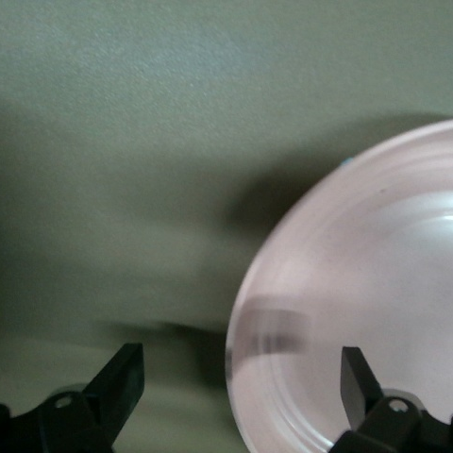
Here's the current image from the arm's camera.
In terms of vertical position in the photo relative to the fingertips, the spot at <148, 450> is further down.
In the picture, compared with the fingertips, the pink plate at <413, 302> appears higher.
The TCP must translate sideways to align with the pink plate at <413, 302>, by 3 in right.
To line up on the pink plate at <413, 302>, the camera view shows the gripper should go up.
